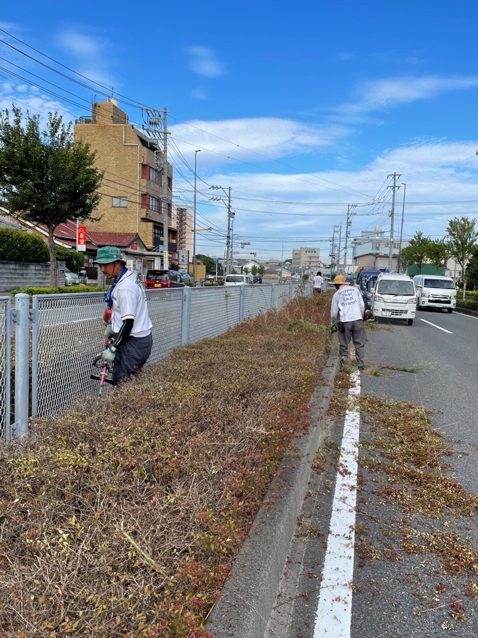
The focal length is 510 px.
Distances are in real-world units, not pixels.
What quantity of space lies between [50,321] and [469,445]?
4.08 meters

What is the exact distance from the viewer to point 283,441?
149 inches

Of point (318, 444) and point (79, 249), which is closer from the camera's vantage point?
point (318, 444)

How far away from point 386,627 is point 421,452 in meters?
2.45

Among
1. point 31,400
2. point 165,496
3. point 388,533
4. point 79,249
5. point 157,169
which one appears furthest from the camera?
point 157,169

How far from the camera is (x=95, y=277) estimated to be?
125 ft

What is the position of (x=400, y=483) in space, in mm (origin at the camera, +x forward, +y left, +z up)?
(4011, -1282, -1301)

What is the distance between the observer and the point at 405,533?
3217 millimetres

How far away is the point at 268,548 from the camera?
8.39 feet

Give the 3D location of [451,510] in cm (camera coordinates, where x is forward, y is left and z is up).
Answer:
(356, -149, -135)

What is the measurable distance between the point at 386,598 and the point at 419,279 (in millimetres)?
30860

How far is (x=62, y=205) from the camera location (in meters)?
21.6

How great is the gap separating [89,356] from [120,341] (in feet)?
2.18

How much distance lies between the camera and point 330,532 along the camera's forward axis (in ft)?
10.6

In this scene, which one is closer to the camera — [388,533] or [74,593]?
[74,593]

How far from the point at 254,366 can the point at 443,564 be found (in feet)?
10.0

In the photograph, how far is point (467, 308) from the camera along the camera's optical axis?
29908mm

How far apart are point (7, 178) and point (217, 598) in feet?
73.3

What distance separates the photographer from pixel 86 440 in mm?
3079

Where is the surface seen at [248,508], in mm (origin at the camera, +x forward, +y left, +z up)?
(2827, -51, -1052)

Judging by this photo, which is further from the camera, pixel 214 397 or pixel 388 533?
pixel 214 397

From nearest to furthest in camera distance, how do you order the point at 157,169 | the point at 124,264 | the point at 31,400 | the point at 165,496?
the point at 165,496, the point at 31,400, the point at 124,264, the point at 157,169

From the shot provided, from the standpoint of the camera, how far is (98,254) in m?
4.50
